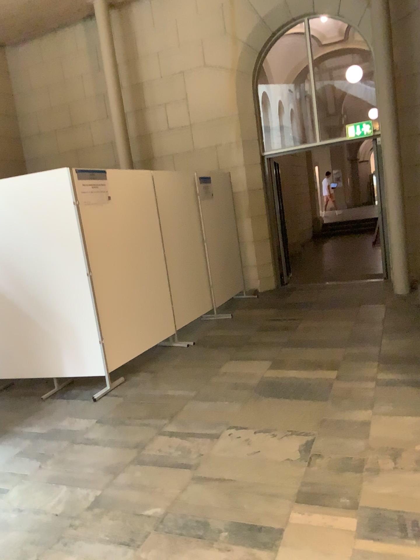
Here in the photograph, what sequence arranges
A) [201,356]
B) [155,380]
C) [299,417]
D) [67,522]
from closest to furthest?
[67,522] → [299,417] → [155,380] → [201,356]

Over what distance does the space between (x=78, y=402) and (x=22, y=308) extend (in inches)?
40.6

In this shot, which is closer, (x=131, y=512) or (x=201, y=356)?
(x=131, y=512)

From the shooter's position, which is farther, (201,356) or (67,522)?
(201,356)

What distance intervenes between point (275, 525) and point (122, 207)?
316 cm

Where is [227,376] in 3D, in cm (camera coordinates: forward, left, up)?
(401, -14, -85)

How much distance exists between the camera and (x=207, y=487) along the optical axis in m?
2.45

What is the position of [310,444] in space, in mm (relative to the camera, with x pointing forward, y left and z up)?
(2740, -591, -981)

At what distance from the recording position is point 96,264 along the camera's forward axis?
4066mm

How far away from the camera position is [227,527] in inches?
83.7

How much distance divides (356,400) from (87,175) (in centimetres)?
286

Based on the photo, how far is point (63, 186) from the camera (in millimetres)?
3867

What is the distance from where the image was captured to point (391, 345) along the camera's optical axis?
416 centimetres

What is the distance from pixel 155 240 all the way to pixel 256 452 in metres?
2.71

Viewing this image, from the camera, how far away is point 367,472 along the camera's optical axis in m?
2.40

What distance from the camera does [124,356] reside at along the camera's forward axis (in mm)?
4355

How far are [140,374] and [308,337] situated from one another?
5.65 ft

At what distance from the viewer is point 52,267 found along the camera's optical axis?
403 cm

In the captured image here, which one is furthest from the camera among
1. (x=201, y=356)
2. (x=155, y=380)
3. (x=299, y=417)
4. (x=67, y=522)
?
(x=201, y=356)

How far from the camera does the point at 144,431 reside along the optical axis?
10.5ft

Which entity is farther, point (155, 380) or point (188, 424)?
point (155, 380)

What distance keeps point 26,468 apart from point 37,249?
1.86m

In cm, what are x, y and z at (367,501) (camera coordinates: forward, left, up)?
(218, -74, -105)
